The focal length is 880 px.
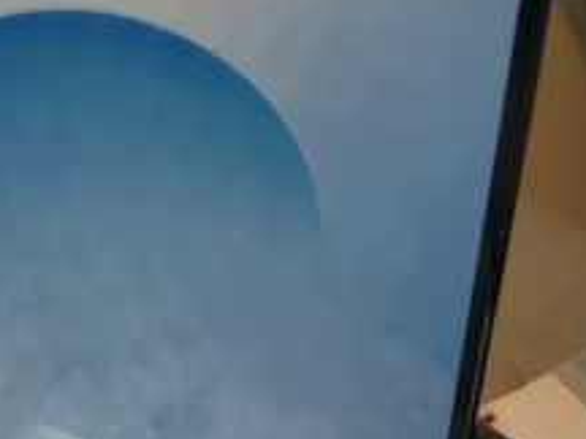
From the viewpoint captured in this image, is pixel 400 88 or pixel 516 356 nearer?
pixel 400 88

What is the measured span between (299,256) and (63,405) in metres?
0.028

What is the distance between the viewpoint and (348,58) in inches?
2.96

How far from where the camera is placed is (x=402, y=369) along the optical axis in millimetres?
89

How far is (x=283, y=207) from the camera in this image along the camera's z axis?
0.080 meters

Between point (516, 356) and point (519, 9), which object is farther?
point (516, 356)

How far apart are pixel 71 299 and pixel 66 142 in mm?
16

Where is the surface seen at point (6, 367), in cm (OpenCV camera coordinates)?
(-2.8, 1.4, 8.3)

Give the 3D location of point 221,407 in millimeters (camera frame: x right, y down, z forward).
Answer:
(-7, 18, 88)

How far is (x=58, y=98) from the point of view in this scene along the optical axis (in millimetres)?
73

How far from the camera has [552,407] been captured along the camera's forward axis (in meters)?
2.529

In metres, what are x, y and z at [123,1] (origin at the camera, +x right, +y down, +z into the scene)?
(-0.014, -0.018, 0.070)

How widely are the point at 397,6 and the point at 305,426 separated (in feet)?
0.137

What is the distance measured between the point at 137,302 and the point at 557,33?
0.949 m

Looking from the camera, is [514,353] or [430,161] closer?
[430,161]

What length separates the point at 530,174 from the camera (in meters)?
0.998

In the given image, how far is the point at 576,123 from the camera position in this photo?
991 mm

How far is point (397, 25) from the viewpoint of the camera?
0.244ft

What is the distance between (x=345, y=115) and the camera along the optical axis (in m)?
0.077
